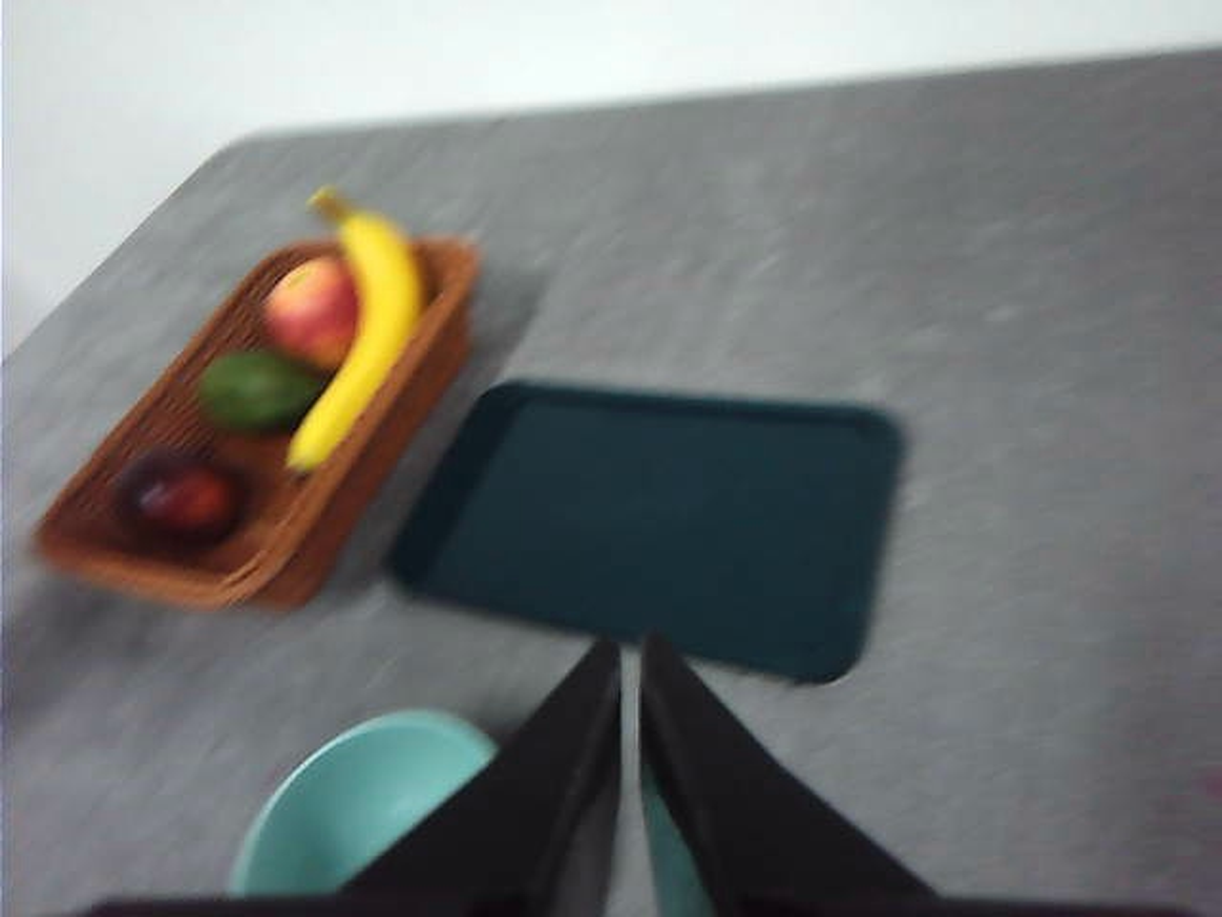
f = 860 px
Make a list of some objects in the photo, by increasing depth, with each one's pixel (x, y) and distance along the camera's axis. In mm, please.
1. teal bowl: [344, 805], 383 mm
2. dark green tray: [749, 533], 438 mm
3. brown basket: [294, 530], 448 mm
4. dark purple fruit: [174, 493], 501 mm
5. green avocado: [251, 390], 546 mm
6. red apple: [312, 314], 557 mm
7. yellow banana: [388, 281], 561 mm

